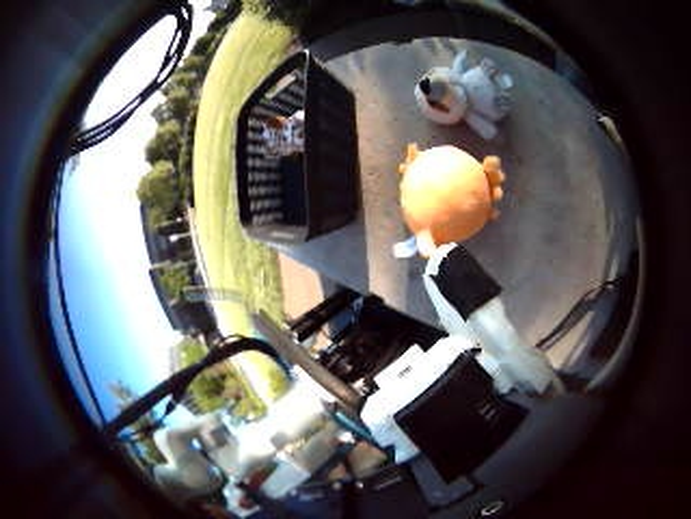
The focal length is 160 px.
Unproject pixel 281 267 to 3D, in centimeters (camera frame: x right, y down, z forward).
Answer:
(-69.4, 13.2, 175.3)

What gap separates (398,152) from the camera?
9.76 inches

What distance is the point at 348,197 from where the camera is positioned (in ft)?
0.97

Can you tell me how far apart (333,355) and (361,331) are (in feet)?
0.43

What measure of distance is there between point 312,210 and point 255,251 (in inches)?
86.27

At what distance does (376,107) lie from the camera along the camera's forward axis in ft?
0.78

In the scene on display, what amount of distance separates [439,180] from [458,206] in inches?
1.37

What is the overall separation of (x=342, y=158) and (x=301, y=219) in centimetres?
23.4

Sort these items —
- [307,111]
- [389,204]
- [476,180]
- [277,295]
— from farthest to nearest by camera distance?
[277,295] > [389,204] > [307,111] > [476,180]

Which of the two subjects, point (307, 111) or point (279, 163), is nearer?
point (307, 111)

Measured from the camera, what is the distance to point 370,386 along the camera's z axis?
0.888 feet

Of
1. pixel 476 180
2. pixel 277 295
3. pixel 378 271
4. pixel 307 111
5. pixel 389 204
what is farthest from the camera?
pixel 277 295

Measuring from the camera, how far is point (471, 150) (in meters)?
0.18

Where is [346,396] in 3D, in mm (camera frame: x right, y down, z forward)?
(5, 313, 290)

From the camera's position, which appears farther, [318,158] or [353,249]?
[353,249]

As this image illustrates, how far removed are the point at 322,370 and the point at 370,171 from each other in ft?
1.48

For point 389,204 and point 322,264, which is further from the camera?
point 322,264

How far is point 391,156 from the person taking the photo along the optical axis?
0.26 metres

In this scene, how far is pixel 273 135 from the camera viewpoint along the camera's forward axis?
1.031 feet

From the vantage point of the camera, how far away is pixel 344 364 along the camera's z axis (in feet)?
1.65

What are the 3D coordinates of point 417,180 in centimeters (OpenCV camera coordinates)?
(8.6, -8.8, 17.2)

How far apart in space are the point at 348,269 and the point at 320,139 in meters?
0.29

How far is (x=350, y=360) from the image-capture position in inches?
19.82
